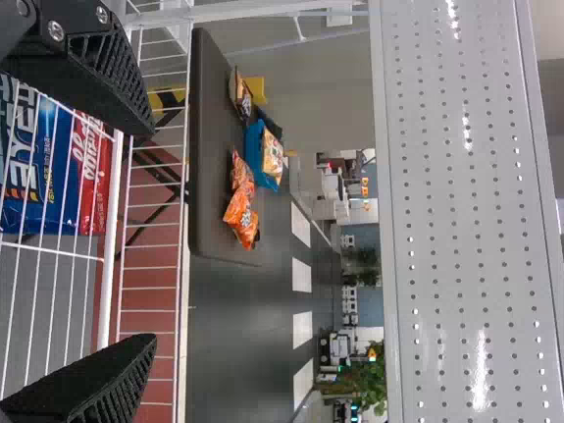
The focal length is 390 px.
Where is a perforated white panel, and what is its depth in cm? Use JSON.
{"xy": [472, 245], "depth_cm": 42.5}
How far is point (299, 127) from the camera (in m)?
2.14
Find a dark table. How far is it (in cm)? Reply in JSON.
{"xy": [212, 156], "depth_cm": 129.8}
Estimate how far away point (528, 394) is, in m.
0.39
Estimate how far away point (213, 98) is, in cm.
133.0
